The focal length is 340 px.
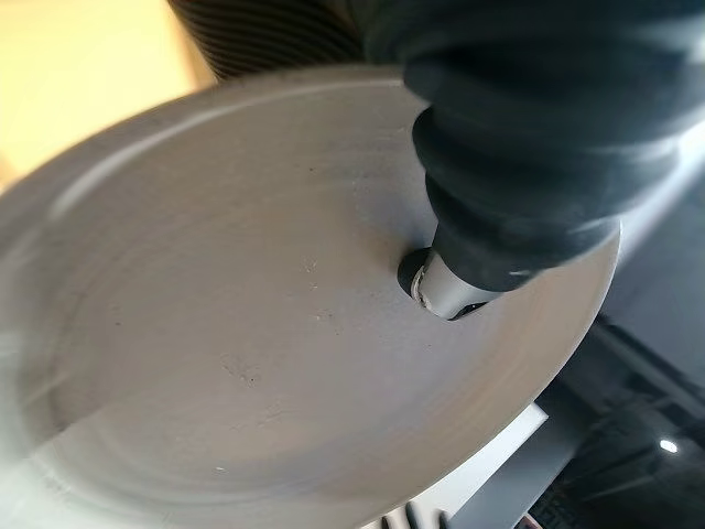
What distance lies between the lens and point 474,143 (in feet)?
0.198

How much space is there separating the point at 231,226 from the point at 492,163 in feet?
0.200

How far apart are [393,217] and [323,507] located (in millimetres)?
160

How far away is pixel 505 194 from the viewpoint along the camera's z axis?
6.2 centimetres

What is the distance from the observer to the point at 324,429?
169mm

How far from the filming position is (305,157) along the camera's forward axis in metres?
0.077

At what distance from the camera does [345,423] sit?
0.173 metres

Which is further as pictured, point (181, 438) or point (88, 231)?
point (181, 438)

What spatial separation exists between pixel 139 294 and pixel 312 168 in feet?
0.179

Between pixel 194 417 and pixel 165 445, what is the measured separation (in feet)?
0.044

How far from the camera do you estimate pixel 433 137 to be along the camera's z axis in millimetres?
66

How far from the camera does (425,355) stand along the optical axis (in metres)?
0.161

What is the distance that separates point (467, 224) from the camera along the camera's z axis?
74 millimetres

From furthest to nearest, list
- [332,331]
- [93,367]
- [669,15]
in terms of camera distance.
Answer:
[332,331] > [93,367] > [669,15]

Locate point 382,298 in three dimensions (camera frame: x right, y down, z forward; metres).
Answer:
(0.008, 0.005, 0.128)

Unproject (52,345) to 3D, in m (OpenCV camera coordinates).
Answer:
(-0.074, 0.015, 0.082)

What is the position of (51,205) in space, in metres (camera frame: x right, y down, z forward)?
(-0.055, -0.014, 0.061)

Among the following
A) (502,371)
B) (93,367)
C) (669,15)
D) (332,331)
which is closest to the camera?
(669,15)

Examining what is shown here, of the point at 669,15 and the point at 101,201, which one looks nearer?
the point at 669,15

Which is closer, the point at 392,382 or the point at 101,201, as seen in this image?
the point at 101,201

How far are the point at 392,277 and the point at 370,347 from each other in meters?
0.039

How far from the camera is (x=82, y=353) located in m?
0.089
